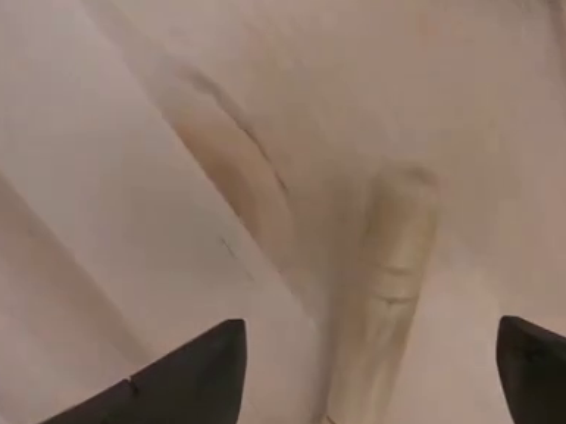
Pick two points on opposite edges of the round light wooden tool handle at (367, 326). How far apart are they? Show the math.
Real span ≈ 1.8 cm
Opposite edges: (341, 320), (406, 336)
Span in the image = sqrt((406 - 341)^2 + (336 - 320)^2) = 67 px
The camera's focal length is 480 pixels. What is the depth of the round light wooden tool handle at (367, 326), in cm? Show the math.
Depth = focal length * real span / span in the image = 480 * 1.8 / 67 = 12.9 cm
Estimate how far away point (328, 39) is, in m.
0.11
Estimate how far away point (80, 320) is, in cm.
12.8
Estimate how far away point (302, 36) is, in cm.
10.9
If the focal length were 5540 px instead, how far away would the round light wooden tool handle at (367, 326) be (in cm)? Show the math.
Depth = focal length * real span / span in the image = 5540 * 1.8 / 67 = 148.8 cm
